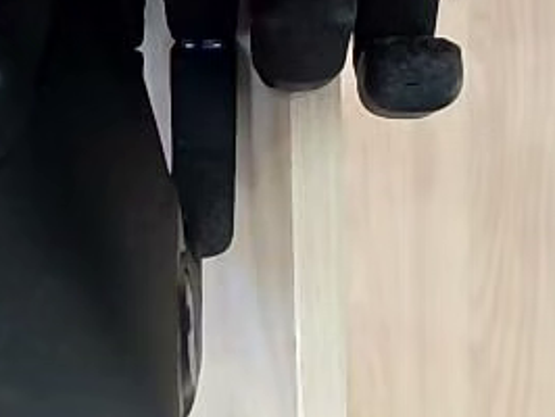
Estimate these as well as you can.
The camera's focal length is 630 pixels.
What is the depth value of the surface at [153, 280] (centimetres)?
7.5
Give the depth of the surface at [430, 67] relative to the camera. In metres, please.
0.111
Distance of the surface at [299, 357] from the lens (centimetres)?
13.1
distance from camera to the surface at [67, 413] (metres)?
0.072
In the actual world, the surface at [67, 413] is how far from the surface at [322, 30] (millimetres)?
68
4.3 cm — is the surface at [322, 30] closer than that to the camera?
no
